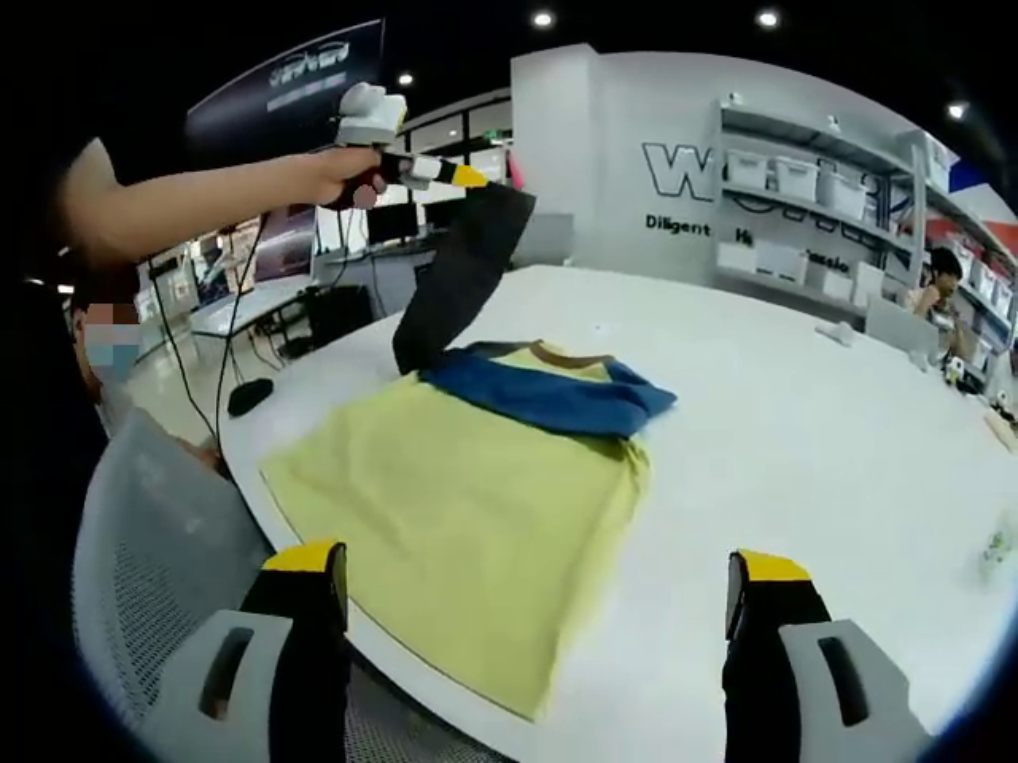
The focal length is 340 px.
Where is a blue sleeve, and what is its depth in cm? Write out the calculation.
Pixel: (549, 398)
Opposite edges: (438, 388), (670, 404)
Span in pixels = √((670 - 438)² + (404 - 388)²) = 233 px
Actual span ≈ 28.9 cm
Distance = focal length × actual span / span in pixels = 340 × 28.9 / 233 = 42.2 cm
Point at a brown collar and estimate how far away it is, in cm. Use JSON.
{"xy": [555, 358], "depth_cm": 47.2}
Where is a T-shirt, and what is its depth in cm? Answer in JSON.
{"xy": [462, 517], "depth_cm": 25.5}
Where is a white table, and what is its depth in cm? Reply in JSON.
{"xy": [796, 429], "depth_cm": 32.2}
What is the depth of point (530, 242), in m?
2.454
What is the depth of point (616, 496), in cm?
26.1
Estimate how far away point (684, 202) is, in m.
2.096
